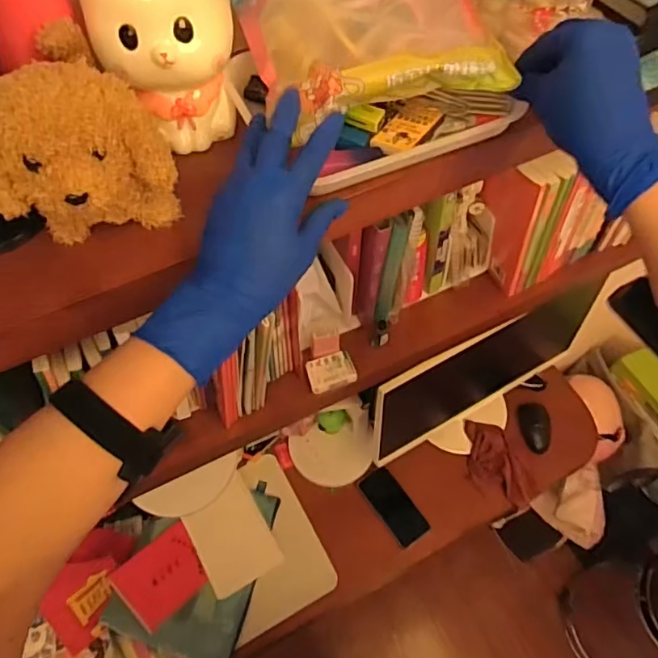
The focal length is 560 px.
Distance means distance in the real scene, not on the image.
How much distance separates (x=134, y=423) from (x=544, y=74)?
0.364 metres

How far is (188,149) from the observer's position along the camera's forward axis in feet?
1.543

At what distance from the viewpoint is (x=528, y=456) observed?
116.0 cm

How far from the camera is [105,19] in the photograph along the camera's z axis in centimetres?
39.3

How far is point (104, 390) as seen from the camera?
33.2cm

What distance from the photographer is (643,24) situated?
1.528 ft

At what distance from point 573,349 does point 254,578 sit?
1.019 meters

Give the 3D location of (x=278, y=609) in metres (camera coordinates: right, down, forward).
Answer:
(-0.094, 0.521, 1.035)

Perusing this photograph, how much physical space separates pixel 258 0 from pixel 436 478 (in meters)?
0.938

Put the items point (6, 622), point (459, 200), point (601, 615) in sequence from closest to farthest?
point (6, 622) → point (459, 200) → point (601, 615)

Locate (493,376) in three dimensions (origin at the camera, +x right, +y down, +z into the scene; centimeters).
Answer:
(39.1, 11.2, 132.5)

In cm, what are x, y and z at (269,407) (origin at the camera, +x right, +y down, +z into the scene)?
(-7.8, 10.3, 72.8)

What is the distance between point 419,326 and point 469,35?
1.475 ft

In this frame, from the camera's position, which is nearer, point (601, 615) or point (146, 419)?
point (146, 419)

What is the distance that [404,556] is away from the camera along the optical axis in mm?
1099

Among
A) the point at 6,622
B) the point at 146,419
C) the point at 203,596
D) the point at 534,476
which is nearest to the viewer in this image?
the point at 6,622

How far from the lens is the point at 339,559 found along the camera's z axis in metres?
1.096

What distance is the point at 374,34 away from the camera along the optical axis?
404 mm

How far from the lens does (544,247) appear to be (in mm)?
738

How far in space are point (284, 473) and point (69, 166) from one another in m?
0.923

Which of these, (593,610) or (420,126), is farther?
(593,610)

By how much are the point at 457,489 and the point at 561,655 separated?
2.920ft

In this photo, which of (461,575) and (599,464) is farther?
(461,575)
